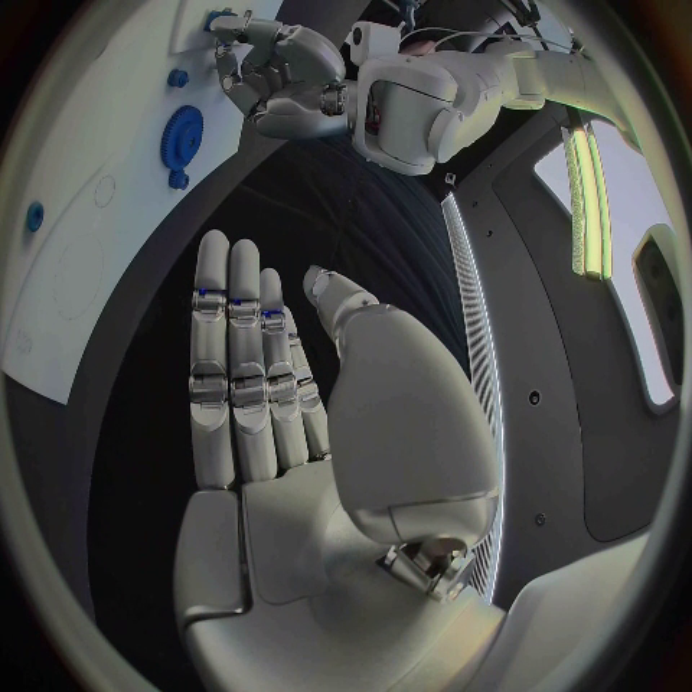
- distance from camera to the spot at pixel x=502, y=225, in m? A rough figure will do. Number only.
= 1.48
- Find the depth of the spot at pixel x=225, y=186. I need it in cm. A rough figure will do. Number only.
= 31
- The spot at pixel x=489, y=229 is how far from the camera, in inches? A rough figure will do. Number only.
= 64
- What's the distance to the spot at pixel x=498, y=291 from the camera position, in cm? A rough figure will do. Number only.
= 138
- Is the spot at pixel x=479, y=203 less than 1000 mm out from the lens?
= No
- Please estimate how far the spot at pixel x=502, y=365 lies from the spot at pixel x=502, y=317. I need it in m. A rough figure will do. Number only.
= 0.35
